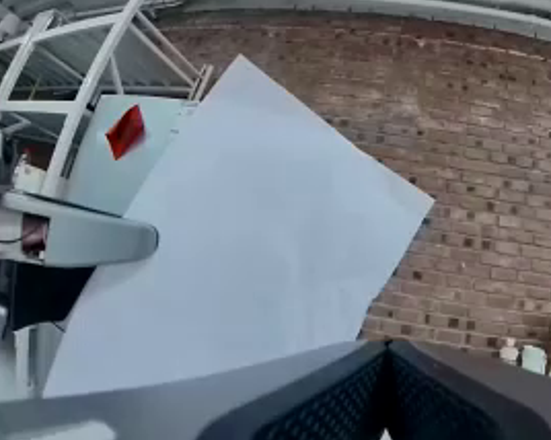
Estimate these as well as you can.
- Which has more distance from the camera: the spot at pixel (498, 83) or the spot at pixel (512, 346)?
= spot at pixel (498, 83)
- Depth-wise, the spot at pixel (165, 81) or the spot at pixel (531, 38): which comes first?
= spot at pixel (531, 38)
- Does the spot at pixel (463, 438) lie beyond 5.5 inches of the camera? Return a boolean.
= False
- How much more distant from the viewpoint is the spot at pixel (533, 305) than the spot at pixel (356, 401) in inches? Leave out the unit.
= 34.4
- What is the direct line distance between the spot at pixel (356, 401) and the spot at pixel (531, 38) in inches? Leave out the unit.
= 75.5
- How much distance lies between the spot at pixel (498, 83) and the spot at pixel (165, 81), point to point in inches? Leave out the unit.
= 74.1
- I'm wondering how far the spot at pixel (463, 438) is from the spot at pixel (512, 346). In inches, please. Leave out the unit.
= 49.3
